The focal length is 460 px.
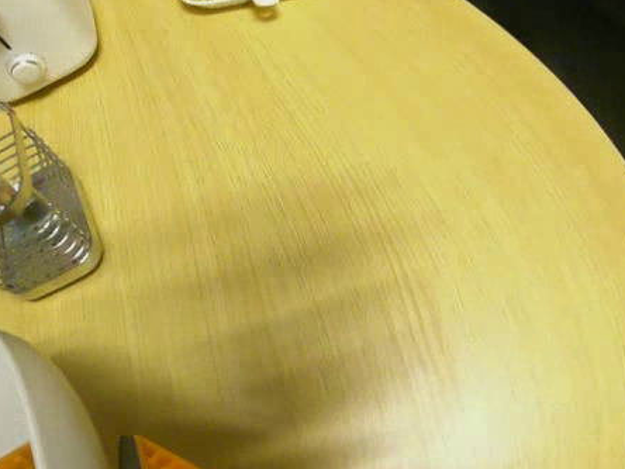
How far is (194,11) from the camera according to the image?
1.332ft

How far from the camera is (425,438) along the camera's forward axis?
0.208 meters

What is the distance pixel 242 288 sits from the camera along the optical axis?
9.86 inches

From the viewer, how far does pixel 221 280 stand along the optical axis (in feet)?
0.832

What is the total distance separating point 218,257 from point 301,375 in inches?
3.57

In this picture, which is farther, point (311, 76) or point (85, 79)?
point (85, 79)

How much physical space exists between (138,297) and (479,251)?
0.660ft

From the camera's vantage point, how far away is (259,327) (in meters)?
0.239

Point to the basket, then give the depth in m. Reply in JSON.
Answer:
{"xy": [26, 223], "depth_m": 0.221}

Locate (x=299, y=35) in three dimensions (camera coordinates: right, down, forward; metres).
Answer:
(0.006, -0.188, 0.361)

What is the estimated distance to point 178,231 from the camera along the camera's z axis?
0.272 metres

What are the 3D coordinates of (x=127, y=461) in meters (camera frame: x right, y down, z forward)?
(-0.046, 0.074, 0.107)

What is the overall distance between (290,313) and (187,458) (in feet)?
0.331

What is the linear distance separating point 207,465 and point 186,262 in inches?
5.18

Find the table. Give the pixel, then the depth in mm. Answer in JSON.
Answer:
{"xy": [377, 230], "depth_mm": 263}

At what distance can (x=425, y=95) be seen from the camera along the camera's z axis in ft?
1.021

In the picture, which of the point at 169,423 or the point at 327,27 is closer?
the point at 169,423

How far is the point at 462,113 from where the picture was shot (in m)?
0.301

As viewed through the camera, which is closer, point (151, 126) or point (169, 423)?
point (169, 423)
